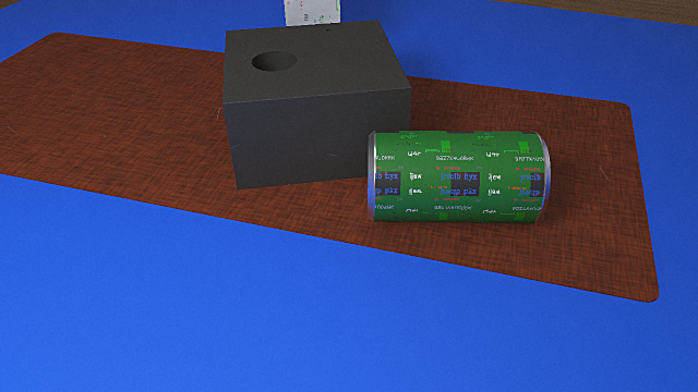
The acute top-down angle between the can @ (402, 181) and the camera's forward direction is 87 deg.
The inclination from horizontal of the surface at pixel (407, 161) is 35 deg.
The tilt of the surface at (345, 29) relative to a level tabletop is 0 deg.
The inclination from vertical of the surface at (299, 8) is 0 deg.
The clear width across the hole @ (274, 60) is 37 mm.
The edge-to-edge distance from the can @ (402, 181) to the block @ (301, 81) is 10 mm.
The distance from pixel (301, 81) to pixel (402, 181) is 117 mm.
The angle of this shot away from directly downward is 51 deg.
